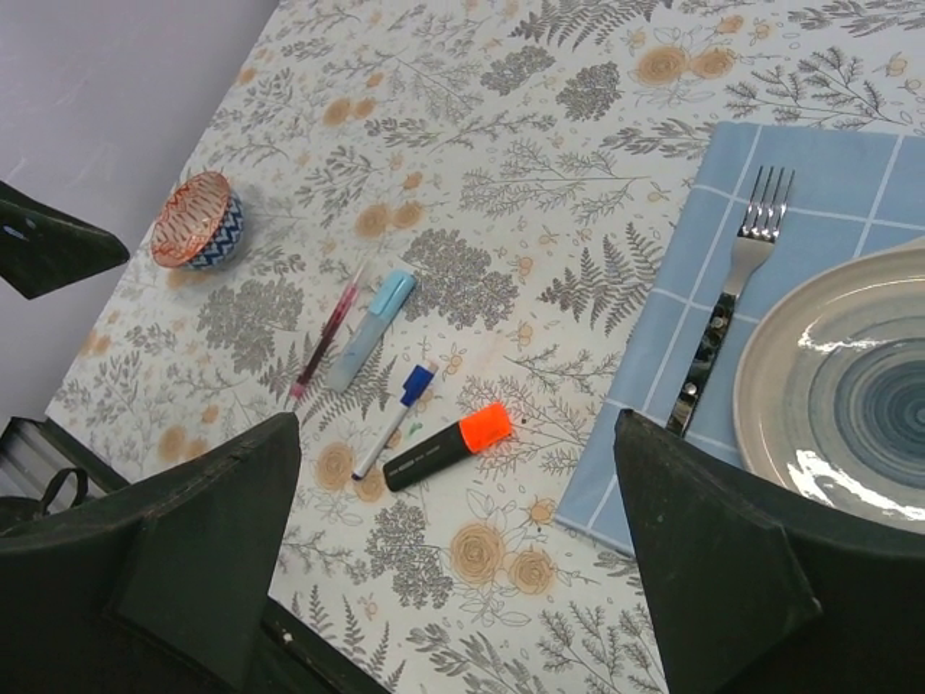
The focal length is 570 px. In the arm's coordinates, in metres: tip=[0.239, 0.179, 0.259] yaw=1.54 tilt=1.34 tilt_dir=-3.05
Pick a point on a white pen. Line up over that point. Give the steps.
White pen: pixel (419, 379)
Spot straight below the gripper: (641, 535)
Offset right in the image ≈ -0.152 m
Offset up in the image ≈ 0.124 m
Image right, in the arm's axes = (cos(yaw), sin(yaw)) = (cos(1.54), sin(1.54)) = (0.031, 1.000)
Image up, in the arm's axes = (-sin(yaw), cos(yaw)) = (-1.000, 0.031)
Move = offset right · image right + offset up · image up = -0.152 · (0.031, 1.000) + 0.124 · (-1.000, 0.031) = (-0.129, -0.148) m
Target = tip + move = (0.239, 0.179) + (-0.129, -0.148) = (0.110, 0.031) m
Length of the move = √((-0.129)² + (-0.148)²) = 0.196 m
Lined up before moving (within 0.02 m)? 0.196 ≥ 0.02, so no
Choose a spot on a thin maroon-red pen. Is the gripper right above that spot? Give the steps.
Thin maroon-red pen: pixel (354, 285)
Spot straight below the gripper: (641, 535)
Offset right in the image ≈ -0.228 m
Offset up in the image ≈ 0.234 m
Image right, in the arm's axes = (cos(yaw), sin(yaw)) = (cos(1.54), sin(1.54)) = (0.031, 1.000)
Image up, in the arm's axes = (-sin(yaw), cos(yaw)) = (-1.000, 0.031)
Move = offset right · image right + offset up · image up = -0.228 · (0.031, 1.000) + 0.234 · (-1.000, 0.031) = (-0.241, -0.221) m
Target = tip + move = (0.239, 0.179) + (-0.241, -0.221) = (-0.002, -0.042) m
Length of the move = √((-0.241)² + (-0.221)²) = 0.327 m
Lined up (within 0.02 m)? 0.327 ≥ 0.02, so no
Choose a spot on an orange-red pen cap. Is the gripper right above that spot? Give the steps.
Orange-red pen cap: pixel (483, 427)
Spot straight below the gripper: (641, 535)
Offset right in the image ≈ -0.097 m
Offset up in the image ≈ 0.078 m
Image right, in the arm's axes = (cos(yaw), sin(yaw)) = (cos(1.54), sin(1.54)) = (0.031, 1.000)
Image up, in the arm's axes = (-sin(yaw), cos(yaw)) = (-1.000, 0.031)
Move = offset right · image right + offset up · image up = -0.097 · (0.031, 1.000) + 0.078 · (-1.000, 0.031) = (-0.081, -0.095) m
Target = tip + move = (0.239, 0.179) + (-0.081, -0.095) = (0.158, 0.084) m
Length of the move = √((-0.081)² + (-0.095)²) = 0.125 m
Lined up (within 0.02 m)? 0.125 ≥ 0.02, so no
